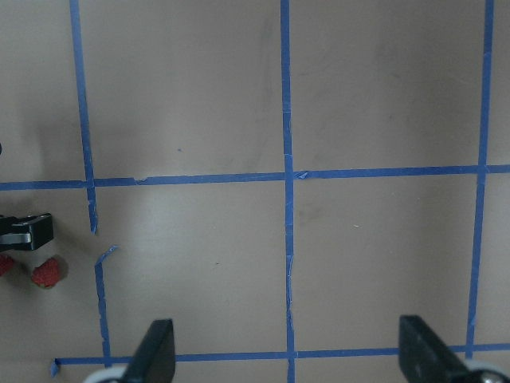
Camera-to-strawberry at pixel (45, 275) range, in centimetres? Answer: Somewhere near 44.5 centimetres.
Relative to the hand, does the strawberry at pixel (45, 275) fall on the left or right? Answer: Left for the strawberry at pixel (45, 275).
